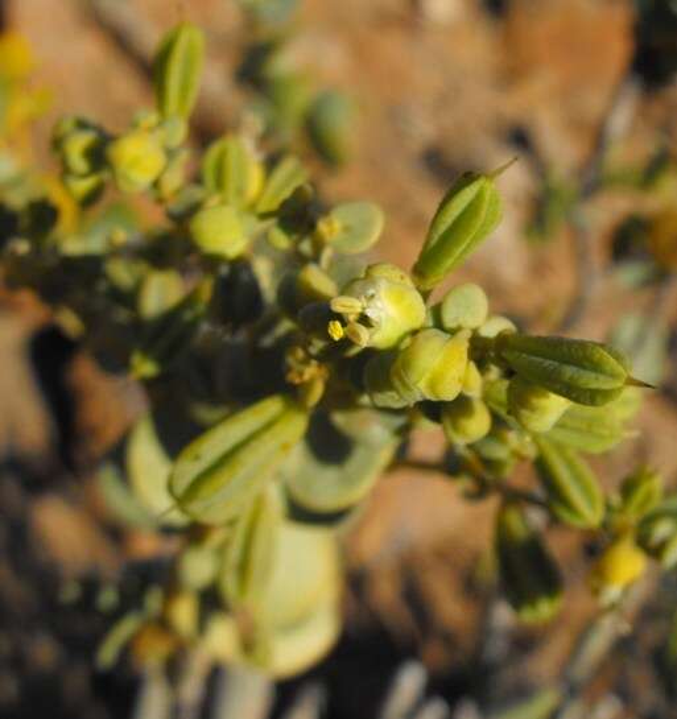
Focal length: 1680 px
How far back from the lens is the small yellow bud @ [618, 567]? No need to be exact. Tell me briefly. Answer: 183 mm or so.
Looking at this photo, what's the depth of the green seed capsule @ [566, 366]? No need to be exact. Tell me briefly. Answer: I'd estimate 152 mm.
